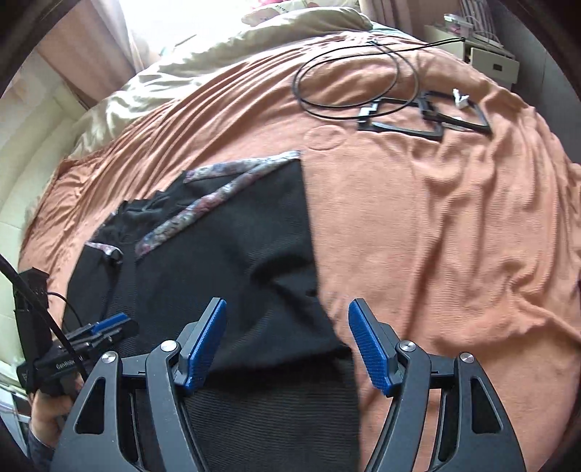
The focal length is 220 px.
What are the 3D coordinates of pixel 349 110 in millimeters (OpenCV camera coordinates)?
(101, -225, 324)

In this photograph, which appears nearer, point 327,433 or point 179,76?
point 327,433

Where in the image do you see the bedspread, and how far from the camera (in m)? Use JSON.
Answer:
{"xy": [436, 236], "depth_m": 0.202}

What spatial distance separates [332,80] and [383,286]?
0.385 m

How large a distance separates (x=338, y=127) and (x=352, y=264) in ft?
0.757

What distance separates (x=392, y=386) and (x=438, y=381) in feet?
0.075

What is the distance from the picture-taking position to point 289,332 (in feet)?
0.681

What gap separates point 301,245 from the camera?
250 millimetres

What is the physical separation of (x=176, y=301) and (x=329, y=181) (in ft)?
0.856

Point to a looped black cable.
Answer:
(352, 73)

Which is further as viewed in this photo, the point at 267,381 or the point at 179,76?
the point at 179,76

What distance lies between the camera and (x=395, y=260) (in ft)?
0.691

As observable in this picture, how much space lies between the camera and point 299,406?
16.1 cm

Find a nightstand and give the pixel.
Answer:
(487, 55)

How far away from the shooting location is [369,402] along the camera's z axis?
151mm

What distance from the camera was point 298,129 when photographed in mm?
345

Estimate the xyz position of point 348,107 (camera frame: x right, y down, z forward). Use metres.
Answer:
(0.101, -0.231, 0.324)

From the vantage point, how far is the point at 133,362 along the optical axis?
6.6 centimetres

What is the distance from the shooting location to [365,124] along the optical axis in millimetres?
303

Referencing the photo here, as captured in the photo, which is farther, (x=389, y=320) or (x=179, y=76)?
(x=179, y=76)

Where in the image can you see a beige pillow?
[218, 55]
